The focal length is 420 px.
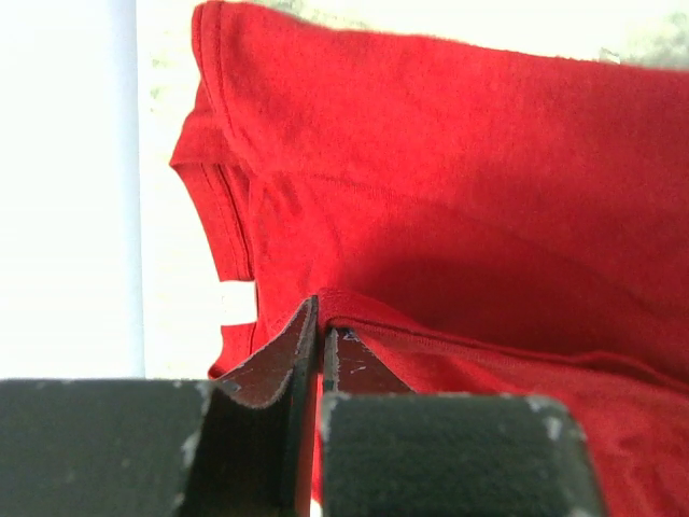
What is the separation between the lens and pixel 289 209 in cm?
20.2

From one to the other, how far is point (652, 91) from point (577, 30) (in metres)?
0.030

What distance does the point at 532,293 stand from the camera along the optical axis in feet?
0.518

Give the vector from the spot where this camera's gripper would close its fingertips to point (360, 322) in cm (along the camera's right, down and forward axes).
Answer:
(1.3, 0.6, 1.4)

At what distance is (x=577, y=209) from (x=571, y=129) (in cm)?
2.6

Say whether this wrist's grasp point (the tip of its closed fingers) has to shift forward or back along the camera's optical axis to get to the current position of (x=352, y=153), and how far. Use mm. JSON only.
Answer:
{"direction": "forward", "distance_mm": 19}

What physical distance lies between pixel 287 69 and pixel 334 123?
29 mm

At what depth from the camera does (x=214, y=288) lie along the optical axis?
0.269 m

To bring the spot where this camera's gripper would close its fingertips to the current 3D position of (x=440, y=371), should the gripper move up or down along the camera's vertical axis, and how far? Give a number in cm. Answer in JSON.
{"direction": "down", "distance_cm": 2.8}

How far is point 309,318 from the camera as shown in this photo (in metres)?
0.122

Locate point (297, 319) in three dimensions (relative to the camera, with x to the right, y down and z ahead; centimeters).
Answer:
(-1.3, 1.7, 12.2)

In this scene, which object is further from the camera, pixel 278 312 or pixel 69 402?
pixel 278 312

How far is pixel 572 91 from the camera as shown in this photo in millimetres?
130

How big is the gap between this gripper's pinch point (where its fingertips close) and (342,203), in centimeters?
5.6

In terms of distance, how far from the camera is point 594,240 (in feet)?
0.457

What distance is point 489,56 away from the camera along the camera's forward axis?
0.457 ft

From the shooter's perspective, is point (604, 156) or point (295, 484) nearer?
point (295, 484)

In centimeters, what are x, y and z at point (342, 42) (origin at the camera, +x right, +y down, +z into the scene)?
(0.0, -8.4, 16.0)

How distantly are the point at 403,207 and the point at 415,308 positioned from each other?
4.6 cm

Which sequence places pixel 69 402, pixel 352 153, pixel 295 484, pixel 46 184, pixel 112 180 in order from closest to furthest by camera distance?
pixel 69 402
pixel 295 484
pixel 352 153
pixel 46 184
pixel 112 180

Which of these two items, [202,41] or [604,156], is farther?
[202,41]

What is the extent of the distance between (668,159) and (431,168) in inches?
2.83

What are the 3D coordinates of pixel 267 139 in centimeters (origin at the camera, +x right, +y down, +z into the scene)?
(-3.2, -5.1, 17.6)

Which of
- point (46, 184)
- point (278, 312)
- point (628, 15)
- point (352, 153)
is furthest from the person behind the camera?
point (46, 184)

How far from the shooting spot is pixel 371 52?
15.7 cm

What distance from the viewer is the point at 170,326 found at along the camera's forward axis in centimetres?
31.2
